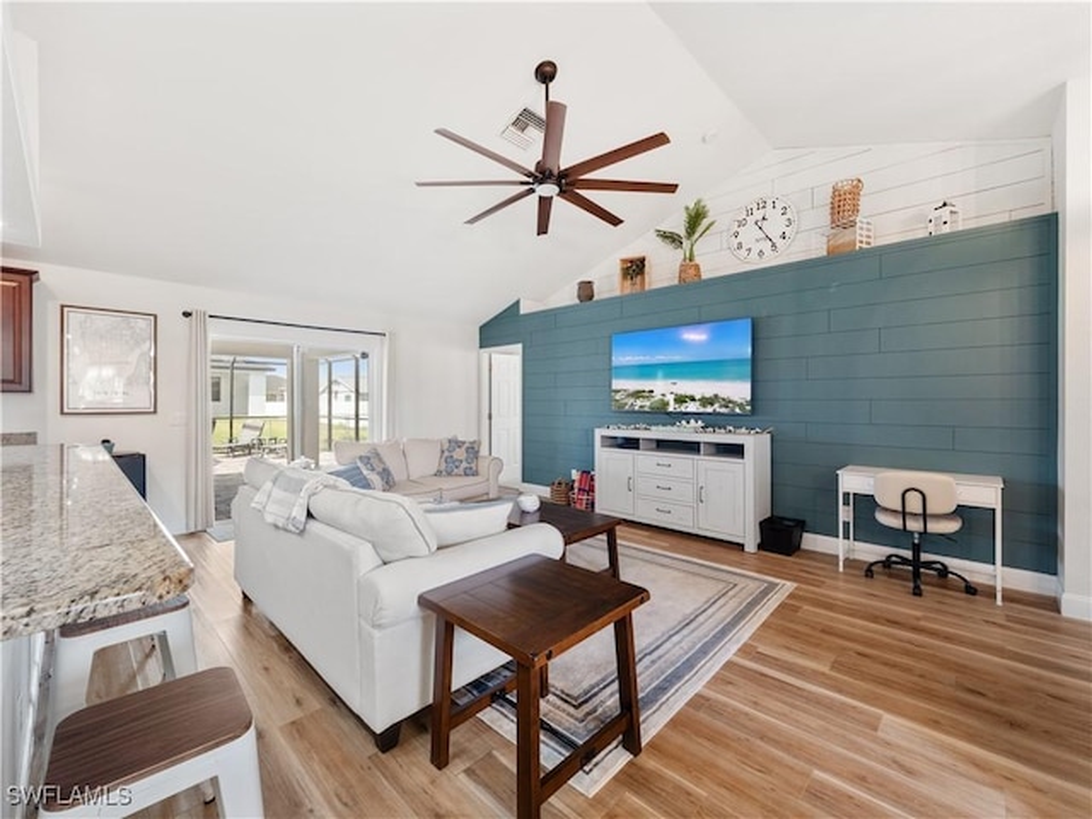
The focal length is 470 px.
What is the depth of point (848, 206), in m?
3.783
